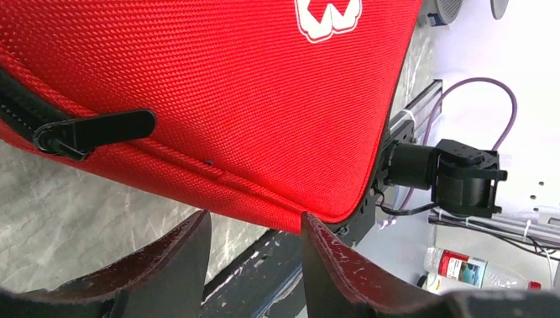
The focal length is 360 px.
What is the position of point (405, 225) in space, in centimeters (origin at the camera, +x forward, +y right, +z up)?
(68.5, 23.6, -12.6)

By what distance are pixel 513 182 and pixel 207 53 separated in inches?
16.95

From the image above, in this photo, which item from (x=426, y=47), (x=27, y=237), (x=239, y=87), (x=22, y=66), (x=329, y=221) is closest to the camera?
(x=22, y=66)

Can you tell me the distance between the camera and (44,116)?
0.319ft

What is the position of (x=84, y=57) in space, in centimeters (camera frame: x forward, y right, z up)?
(10.0, -5.5, 2.8)

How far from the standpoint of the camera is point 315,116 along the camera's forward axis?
0.20 meters

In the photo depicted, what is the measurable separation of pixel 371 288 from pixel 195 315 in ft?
0.24

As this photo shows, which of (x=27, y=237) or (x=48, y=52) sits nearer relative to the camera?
(x=48, y=52)

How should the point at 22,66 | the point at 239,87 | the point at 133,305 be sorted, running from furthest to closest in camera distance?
the point at 239,87 > the point at 22,66 > the point at 133,305

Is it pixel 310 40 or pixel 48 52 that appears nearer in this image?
pixel 48 52

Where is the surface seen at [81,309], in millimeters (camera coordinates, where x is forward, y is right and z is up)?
(49, -28, -21)

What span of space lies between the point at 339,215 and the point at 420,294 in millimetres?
181

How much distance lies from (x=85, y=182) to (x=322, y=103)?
13.9 cm

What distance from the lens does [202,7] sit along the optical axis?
0.13 meters

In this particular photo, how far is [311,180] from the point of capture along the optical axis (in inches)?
8.29

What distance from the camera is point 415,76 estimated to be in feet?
2.00

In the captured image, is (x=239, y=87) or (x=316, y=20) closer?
(x=239, y=87)

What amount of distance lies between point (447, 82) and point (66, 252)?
0.73 m

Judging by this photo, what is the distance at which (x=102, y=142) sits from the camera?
0.355 feet

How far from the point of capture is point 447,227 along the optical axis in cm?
85.3

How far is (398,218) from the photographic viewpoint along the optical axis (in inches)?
25.15

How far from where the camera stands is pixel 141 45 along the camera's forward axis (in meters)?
0.11

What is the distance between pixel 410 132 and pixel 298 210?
0.45m
